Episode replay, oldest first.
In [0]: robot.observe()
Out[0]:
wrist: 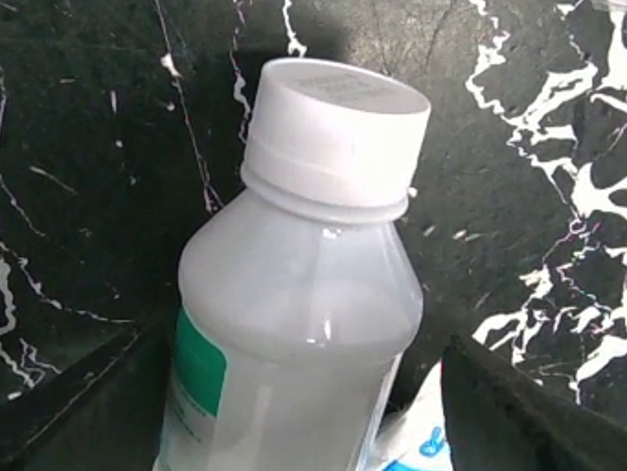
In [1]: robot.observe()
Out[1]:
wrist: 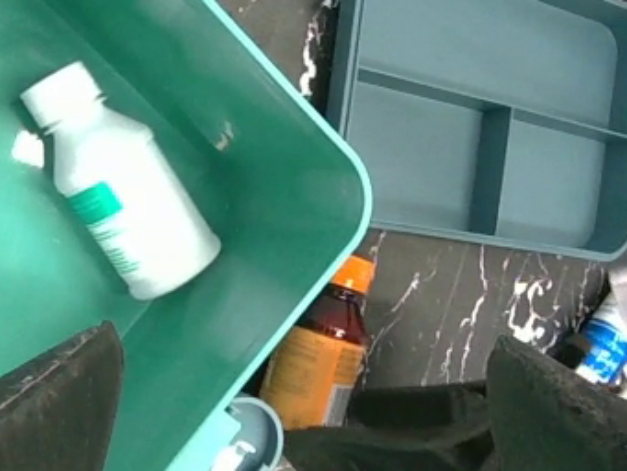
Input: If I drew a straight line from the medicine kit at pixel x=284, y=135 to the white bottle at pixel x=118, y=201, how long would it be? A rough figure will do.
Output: ~77 millimeters
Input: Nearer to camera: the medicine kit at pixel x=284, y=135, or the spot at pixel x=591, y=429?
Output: the spot at pixel x=591, y=429
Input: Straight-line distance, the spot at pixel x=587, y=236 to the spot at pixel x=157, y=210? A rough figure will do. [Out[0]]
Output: ~104 millimeters
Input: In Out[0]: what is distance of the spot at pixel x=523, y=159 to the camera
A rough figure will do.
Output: ~162 millimeters
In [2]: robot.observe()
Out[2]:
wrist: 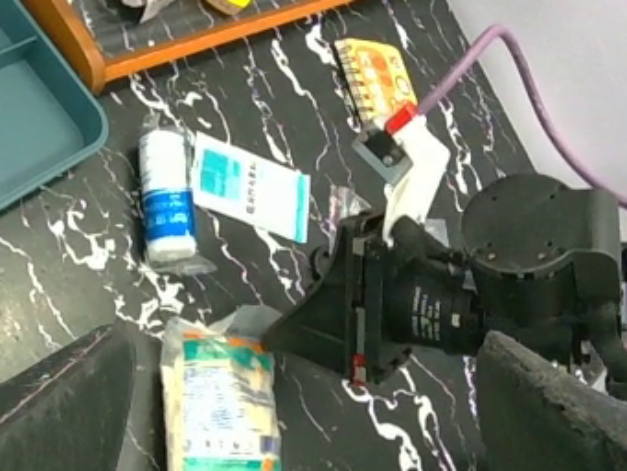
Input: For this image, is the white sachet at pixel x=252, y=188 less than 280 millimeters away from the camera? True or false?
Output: false
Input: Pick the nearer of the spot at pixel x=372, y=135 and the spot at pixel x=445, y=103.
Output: the spot at pixel x=372, y=135
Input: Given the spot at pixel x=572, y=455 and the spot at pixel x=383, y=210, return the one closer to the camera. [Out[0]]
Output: the spot at pixel x=572, y=455
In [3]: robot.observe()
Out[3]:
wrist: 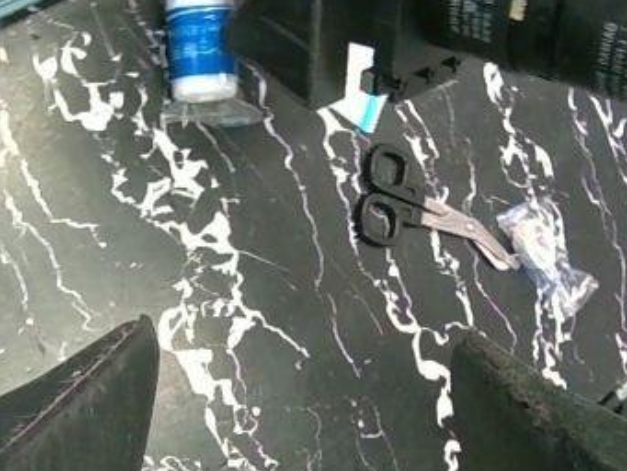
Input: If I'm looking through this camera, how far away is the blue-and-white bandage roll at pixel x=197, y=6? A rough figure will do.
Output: ~342 millimeters
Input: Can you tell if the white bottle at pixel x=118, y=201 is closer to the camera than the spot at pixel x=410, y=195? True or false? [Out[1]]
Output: true
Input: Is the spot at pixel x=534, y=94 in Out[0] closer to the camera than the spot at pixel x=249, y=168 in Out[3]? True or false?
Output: true
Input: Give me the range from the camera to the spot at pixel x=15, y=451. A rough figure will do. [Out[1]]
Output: ~97 millimeters
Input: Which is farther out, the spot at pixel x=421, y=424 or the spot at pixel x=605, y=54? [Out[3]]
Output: the spot at pixel x=421, y=424
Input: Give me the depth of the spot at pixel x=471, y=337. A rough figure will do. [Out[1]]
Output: ~433 millimeters
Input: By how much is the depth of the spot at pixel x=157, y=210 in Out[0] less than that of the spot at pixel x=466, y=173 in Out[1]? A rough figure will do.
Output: 274 millimeters
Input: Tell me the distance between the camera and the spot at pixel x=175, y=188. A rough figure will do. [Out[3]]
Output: ~360 millimeters
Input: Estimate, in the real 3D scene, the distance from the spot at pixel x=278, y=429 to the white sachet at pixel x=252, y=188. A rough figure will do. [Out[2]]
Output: ~176 millimeters
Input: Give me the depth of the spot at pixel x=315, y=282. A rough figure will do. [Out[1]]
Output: ~243 millimeters
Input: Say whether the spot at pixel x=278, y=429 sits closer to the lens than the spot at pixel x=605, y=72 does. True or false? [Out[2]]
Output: true
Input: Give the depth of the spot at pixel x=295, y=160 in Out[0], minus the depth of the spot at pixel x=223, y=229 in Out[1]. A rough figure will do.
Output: -237 millimeters
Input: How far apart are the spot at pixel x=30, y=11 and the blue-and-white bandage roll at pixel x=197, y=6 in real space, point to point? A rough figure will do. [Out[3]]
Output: ~75 millimeters
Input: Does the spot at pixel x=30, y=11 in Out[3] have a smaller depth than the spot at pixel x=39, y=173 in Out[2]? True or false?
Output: true
